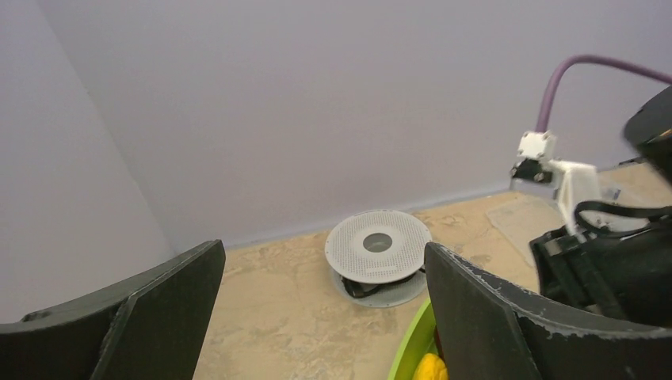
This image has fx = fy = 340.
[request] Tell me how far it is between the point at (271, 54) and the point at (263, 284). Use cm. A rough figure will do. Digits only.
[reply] 44
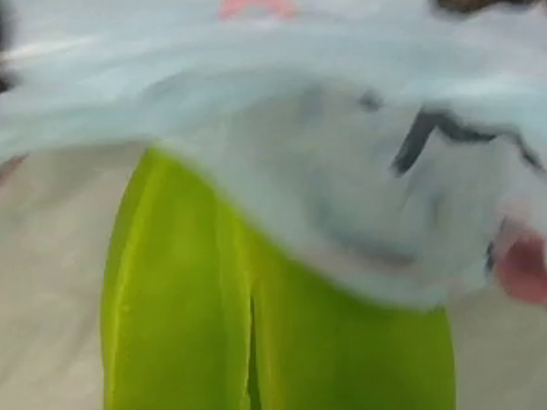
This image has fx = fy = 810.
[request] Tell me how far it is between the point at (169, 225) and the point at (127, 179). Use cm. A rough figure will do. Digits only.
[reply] 10
